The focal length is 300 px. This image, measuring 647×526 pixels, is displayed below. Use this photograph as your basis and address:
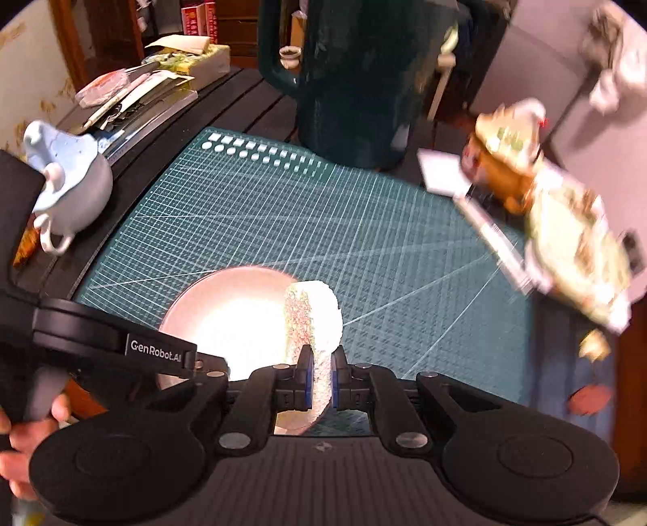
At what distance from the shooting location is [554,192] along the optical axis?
1.117 ft

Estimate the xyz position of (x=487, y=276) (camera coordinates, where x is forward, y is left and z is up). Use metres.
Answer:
(0.289, -0.174, 0.005)

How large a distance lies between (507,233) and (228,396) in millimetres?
364

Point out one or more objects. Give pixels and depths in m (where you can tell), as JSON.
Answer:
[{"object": "pale blue teapot", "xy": [68, 182]}, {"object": "bowl", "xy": [227, 319], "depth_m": 0.195}, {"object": "dark green jug", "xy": [356, 81], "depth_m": 0.247}, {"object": "sponge", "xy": [313, 319], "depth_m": 0.127}]

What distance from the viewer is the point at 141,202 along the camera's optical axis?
28.3cm

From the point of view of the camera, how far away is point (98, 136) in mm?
286

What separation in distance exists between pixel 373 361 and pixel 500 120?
0.32 m

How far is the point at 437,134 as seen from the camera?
1.322 feet

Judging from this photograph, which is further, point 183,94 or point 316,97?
point 183,94

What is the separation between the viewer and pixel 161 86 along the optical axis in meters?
0.31

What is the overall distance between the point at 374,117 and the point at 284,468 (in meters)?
0.32

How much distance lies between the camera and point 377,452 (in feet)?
0.17

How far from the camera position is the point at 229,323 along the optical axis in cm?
19.6

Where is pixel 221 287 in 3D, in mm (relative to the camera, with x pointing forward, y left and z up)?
(190, 68, -4)

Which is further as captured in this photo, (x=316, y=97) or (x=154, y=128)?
(x=154, y=128)

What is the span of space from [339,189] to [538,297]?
0.867ft

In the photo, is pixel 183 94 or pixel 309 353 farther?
pixel 183 94

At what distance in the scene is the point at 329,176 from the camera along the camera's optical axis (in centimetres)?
32.5
